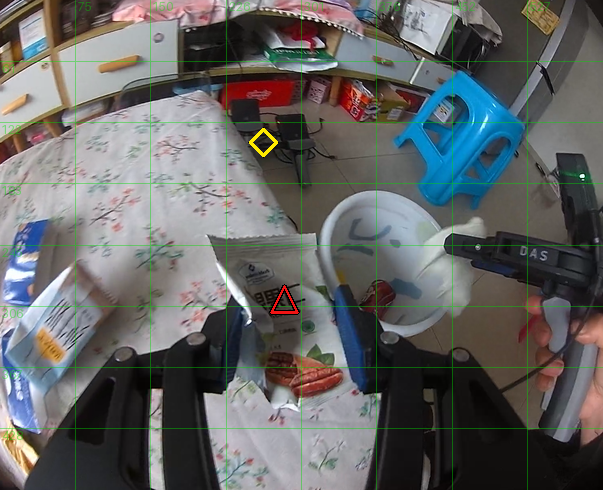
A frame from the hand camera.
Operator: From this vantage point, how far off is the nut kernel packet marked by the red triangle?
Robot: 11.1 cm
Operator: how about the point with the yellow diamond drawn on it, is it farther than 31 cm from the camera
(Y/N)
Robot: Y
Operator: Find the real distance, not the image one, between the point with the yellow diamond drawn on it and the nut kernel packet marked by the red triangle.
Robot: 69.7 cm
